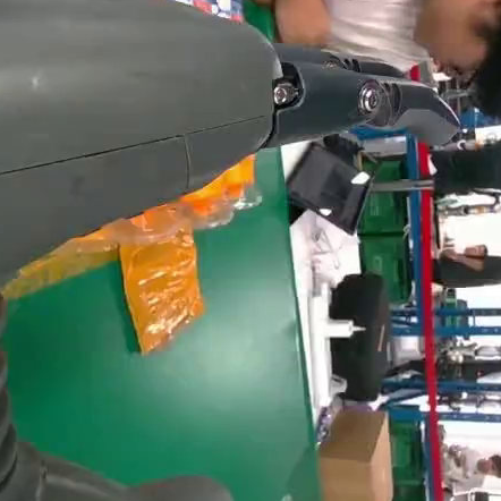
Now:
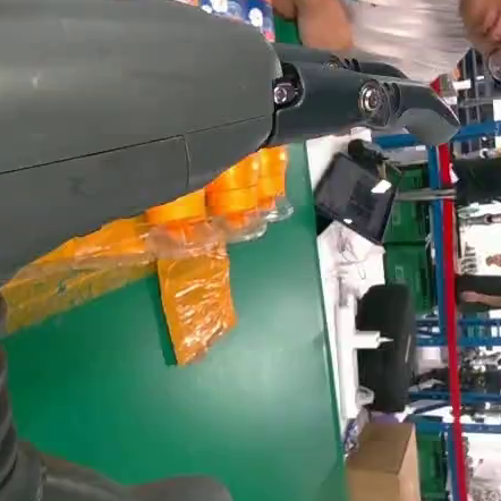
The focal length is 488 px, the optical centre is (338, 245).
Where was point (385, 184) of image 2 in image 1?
[364, 175]
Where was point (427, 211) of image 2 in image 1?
[406, 202]
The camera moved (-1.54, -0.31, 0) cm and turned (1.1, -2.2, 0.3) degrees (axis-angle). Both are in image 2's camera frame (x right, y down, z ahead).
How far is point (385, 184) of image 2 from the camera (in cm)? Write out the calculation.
Match in image 1: (364, 175)
Lens distortion: small
Corrected for the turn = (364, 175) rotated by (-1.1, 2.2, -0.3) degrees = (382, 184)
Disparity in x = 382 - 385 = -3 px, too small to triangulate
Depth by eye ≈ 104.6 cm
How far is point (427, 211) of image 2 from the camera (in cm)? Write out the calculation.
Match in image 1: (406, 202)
Lens distortion: small
Corrected for the turn = (406, 202) rotated by (-1.1, 2.2, -0.3) degrees = (425, 211)
Disparity in x = 425 - 427 = -2 px, too small to triangulate
Depth by eye ≈ 251.8 cm
